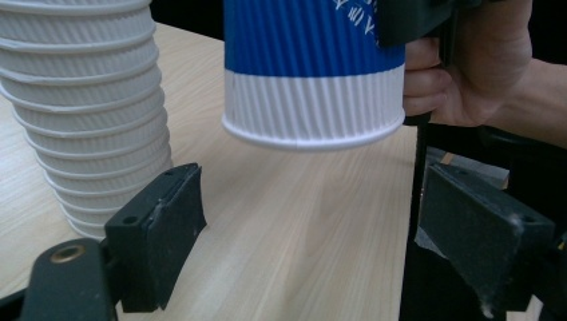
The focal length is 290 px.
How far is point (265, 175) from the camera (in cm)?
28.3
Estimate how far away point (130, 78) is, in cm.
15.0
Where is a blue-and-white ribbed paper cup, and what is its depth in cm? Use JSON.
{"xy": [313, 78], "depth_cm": 9.2}
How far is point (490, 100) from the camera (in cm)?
20.4
